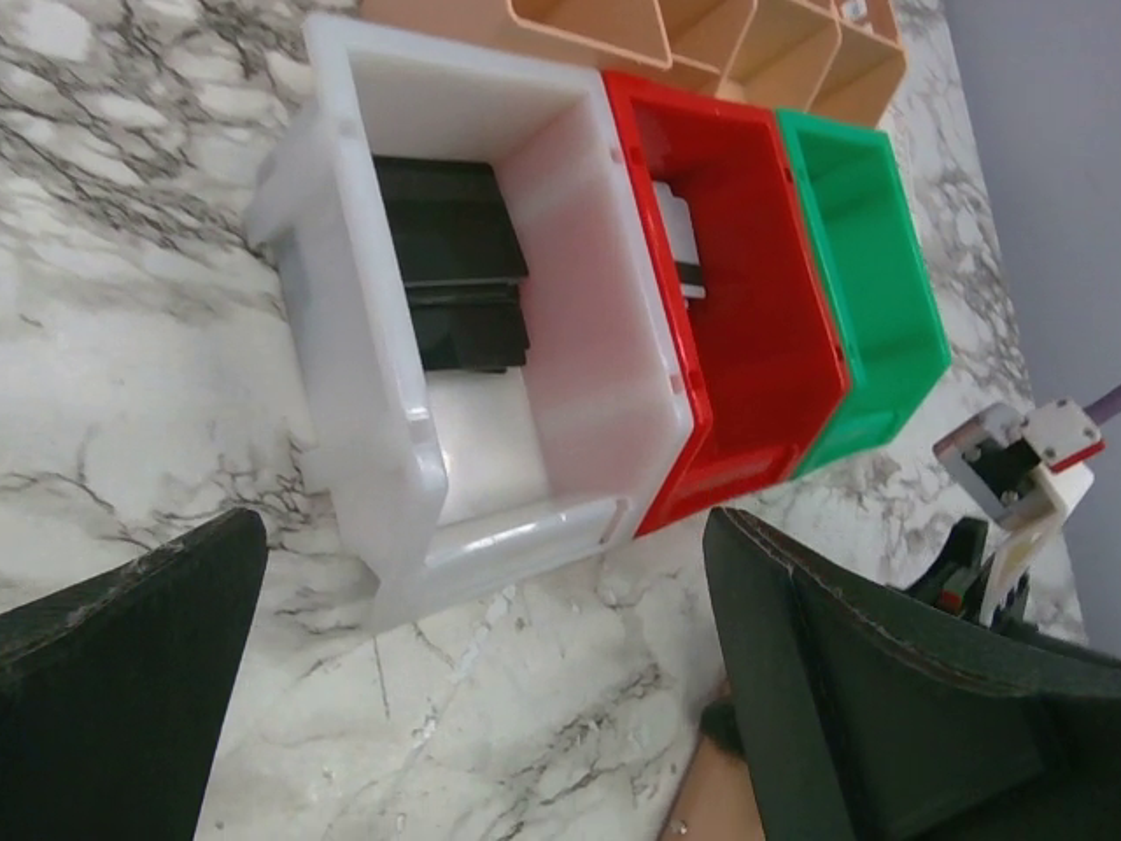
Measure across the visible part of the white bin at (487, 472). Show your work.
Real span ~ 13.3 cm
Opposite edges: (295, 336), (645, 243)
Span in the image = sqrt((645 - 295)**2 + (336 - 243)**2) = 362 px
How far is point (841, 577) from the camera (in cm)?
10.5
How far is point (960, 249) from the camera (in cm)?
68.9
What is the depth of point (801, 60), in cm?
41.6
